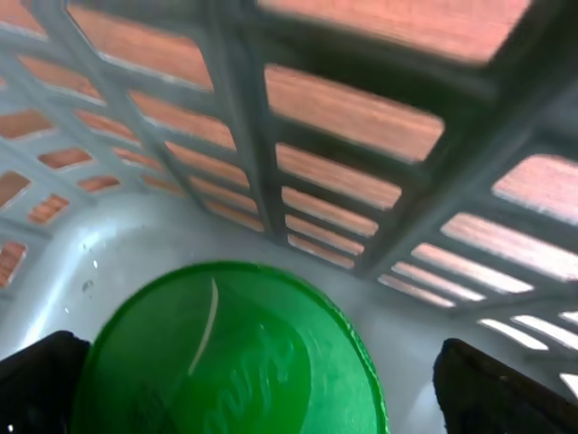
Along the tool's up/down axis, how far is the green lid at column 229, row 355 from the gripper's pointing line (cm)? Up by 1 cm.
